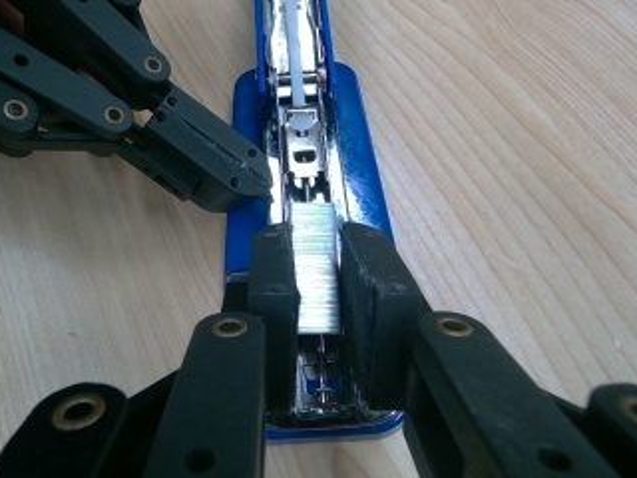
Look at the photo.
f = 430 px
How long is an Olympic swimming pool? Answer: 50 metres
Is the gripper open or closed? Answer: It is partly open, with its jaws on either side of a silver strip.
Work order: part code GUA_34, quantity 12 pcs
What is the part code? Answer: GUA_34
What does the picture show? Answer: Black gripper jaws are on either side of a strip of staples in an open blue stapler on a wood-grain surface, with another black gripper at the left.
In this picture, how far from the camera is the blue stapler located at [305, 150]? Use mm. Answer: 124 mm
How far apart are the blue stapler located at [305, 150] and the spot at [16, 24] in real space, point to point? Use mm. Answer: 90 mm
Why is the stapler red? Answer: It isn't red; it's blue.
